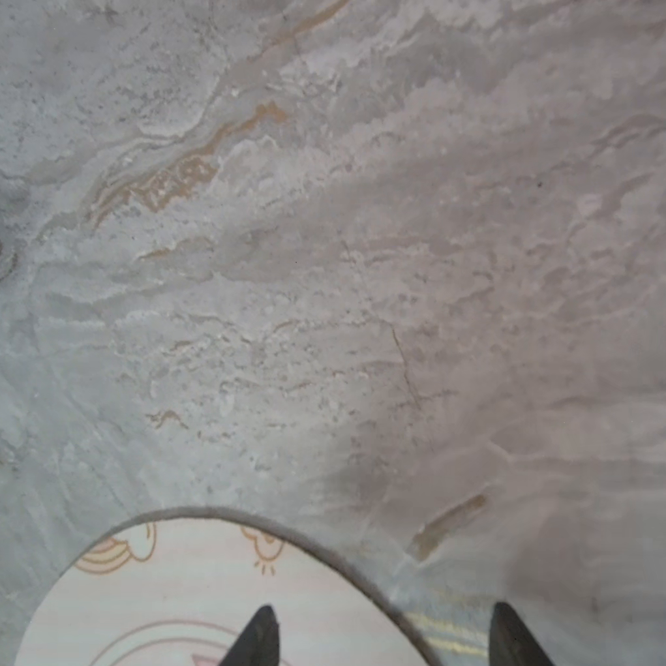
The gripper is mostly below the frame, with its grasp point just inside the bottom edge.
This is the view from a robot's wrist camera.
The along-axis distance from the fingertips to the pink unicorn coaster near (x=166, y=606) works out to 2.9cm.
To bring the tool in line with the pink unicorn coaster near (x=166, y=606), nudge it left.
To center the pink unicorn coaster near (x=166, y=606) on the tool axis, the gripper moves 7.0cm to the left and 3.0cm down.
